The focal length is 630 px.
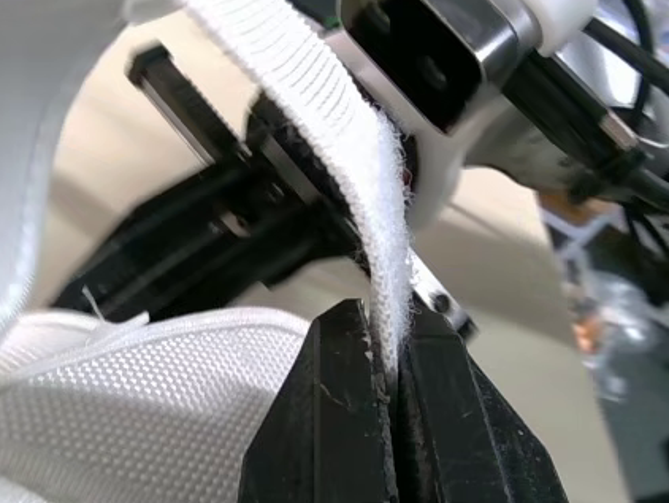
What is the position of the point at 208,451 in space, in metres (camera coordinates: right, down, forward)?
(-0.020, 0.031, 0.096)

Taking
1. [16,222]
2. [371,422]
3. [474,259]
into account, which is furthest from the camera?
[474,259]

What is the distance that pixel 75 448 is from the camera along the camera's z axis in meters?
0.090

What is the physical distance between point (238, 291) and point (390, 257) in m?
0.081

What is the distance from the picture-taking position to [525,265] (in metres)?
0.319

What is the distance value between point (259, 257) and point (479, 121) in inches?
2.46

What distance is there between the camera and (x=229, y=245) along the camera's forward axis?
0.482 ft

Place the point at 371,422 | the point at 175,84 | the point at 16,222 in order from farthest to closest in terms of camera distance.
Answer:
the point at 175,84, the point at 16,222, the point at 371,422

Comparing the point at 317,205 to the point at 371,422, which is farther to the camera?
the point at 317,205

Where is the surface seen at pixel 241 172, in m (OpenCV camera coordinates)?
(-0.024, -0.020, 0.159)

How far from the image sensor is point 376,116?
0.298 ft

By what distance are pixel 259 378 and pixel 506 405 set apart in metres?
0.052

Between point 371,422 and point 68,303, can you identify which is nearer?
point 371,422

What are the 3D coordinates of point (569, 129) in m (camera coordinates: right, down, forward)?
(0.047, -0.025, 0.128)

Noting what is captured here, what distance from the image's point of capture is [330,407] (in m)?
0.066

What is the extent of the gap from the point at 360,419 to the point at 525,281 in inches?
10.21

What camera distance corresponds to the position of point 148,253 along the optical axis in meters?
0.135

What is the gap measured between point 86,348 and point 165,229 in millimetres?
43

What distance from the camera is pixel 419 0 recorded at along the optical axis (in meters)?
0.117

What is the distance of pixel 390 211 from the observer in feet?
0.260

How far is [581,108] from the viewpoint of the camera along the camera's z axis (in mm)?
125

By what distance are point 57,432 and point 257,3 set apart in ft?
0.219

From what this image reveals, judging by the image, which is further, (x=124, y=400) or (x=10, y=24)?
(x=124, y=400)
